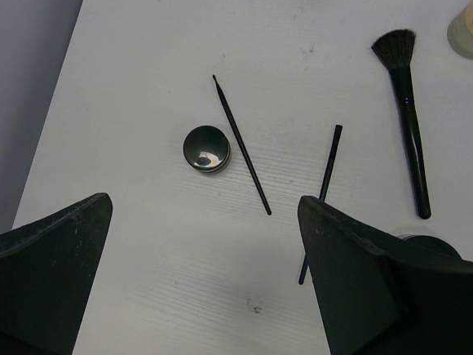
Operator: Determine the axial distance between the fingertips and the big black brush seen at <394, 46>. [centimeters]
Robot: That'd be 21.3 cm.
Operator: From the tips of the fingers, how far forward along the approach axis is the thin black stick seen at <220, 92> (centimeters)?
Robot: About 20.0 cm along the axis.
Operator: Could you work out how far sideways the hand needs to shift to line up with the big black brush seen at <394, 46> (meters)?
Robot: 0.184 m to the right, more or less.
